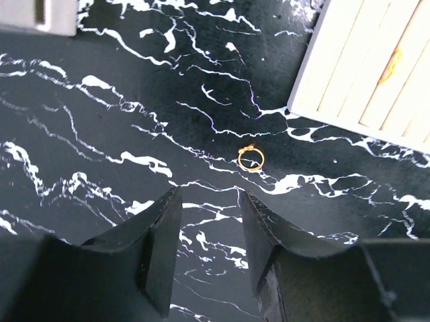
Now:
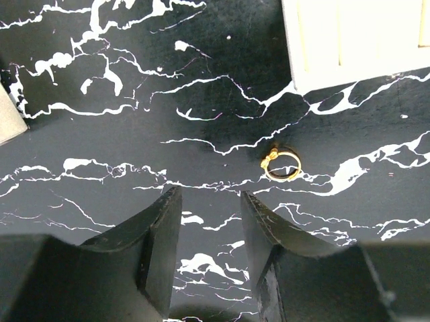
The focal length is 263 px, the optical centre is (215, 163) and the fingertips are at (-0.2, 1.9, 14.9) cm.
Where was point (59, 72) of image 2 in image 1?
[131, 11]
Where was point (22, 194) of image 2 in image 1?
[23, 83]
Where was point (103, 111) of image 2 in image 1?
[147, 57]
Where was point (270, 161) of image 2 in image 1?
[246, 151]
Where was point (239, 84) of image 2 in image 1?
[253, 91]
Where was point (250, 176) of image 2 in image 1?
[225, 156]
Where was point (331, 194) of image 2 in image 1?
[271, 193]
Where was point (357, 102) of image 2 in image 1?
[314, 139]
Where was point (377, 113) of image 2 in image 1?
[322, 152]
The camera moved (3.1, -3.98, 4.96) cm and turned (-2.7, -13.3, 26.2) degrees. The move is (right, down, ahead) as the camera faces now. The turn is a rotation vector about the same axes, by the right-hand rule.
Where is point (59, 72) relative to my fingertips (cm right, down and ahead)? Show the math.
Match in image 1: (131, 11)
Lens distortion: small
Corrected for the turn = (131, 11) rotated by (2.7, 13.3, -26.2) degrees = (134, 44)
Shift in x = 134 - 59 = 75 px
Pixels from centre = 134 - 215 = -81 px
Depth = (focal length * move right - pixels from centre * move ahead) / shift = (263 * 3.1 - (-81) * 4.96) / 75 = (815.3 - (-401.76)) / 75 = 1217.06 / 75 = 16.2 cm
Right of the camera ~ -9.7 cm
Down from the camera ~ -5.8 cm
From the fingertips = (right, down, depth) - fingertips = (-9.7, -5.8, 16.2) - (-0.2, 1.9, 14.9) = (-9.5, -7.7, 1.3) cm
Is that point where the fingertips would close? no
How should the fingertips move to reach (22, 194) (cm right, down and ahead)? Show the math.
Match in image 1: (23, 83)
Lens distortion: small
Corrected for the turn = (23, 83) rotated by (2.7, 13.3, -26.2) degrees = (86, 151)
Shift in x = 86 - 22 = 64 px
Pixels from centre = 86 - 215 = -129 px
Depth = (focal length * move right - pixels from centre * move ahead) / shift = (263 * 3.1 - (-129) * 4.96) / 64 = (815.3 - (-639.84)) / 64 = 1455.14 / 64 = 22.7 cm
Right of the camera ~ -16.9 cm
Down from the camera ~ 2.7 cm
From the fingertips = (right, down, depth) - fingertips = (-16.9, 2.7, 22.7) - (-0.2, 1.9, 14.9) = (-16.7, 0.8, 7.8) cm
Is that point where the fingertips would close? no
